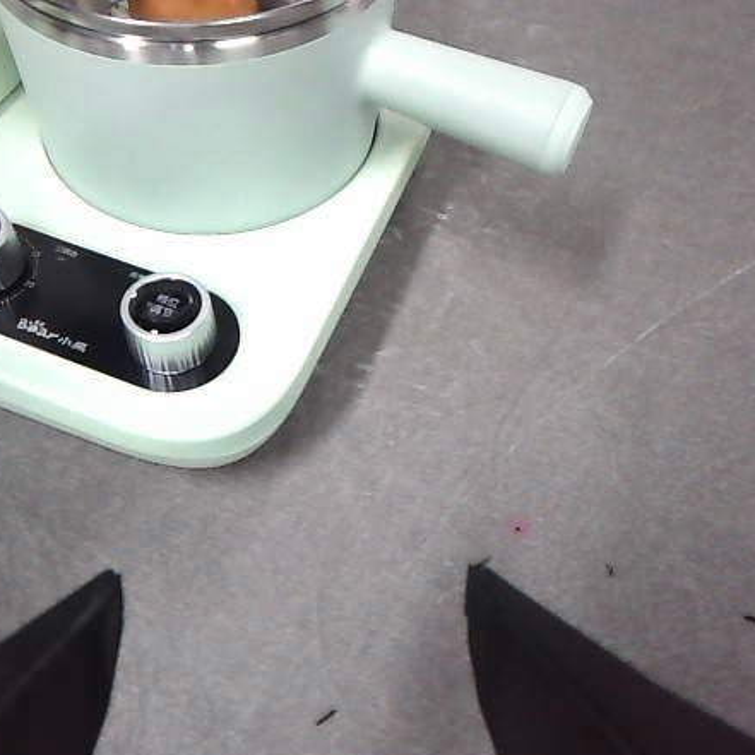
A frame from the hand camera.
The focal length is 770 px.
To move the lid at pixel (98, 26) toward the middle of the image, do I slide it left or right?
right

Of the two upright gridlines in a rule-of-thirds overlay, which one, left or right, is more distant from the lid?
right

